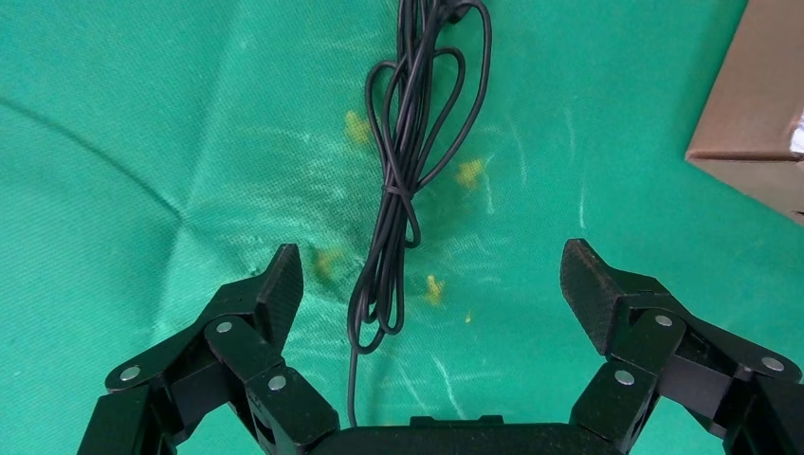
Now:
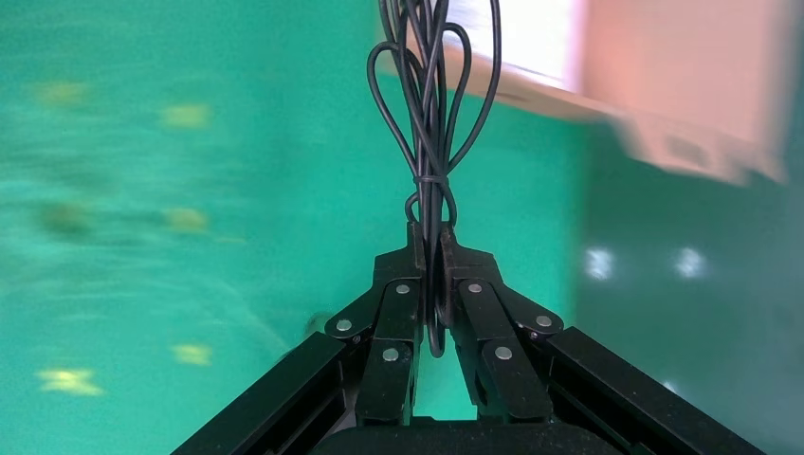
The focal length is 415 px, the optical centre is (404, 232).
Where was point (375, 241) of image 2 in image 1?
[531, 298]
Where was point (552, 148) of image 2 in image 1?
[725, 217]
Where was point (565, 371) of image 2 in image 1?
on the gripper
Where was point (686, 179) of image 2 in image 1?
out of view
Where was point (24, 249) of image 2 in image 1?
[206, 270]
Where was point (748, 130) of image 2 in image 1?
out of view
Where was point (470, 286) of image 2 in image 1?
on the gripper
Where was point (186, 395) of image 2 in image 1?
hidden
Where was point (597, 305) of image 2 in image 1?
hidden
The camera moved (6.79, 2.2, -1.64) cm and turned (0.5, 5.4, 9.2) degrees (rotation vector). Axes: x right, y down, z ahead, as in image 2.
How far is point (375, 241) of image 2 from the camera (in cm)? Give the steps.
Match in image 1: (531, 298)
Lens distortion: small
Without the rotation = (531, 298) rotated by (-0.5, -5.4, -9.2) degrees = (498, 282)
Parallax in x = 498 - 375 = 123 px
Pixels from centre = 498 - 404 = 94 px
Depth = (focal length × move right - pixels from centre × move ahead) / parallax = (415 × 6.79 - 94 × (-1.64)) / 123 = (2817.85 - (-154.16)) / 123 = 2972.01 / 123 = 24.2 cm
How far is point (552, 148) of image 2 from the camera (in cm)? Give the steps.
Match in image 1: (725, 217)
Lens distortion: small
Without the rotation = (725, 217) rotated by (-0.5, -5.4, -9.2) degrees = (661, 177)
Parallax in x = 661 - 552 = 109 px
Pixels from centre = 661 - 404 = 257 px
Depth = (focal length × move right - pixels from centre × move ahead) / parallax = (415 × 6.79 - 257 × (-1.64)) / 109 = (2817.85 - (-421.48)) / 109 = 3239.33 / 109 = 29.7 cm
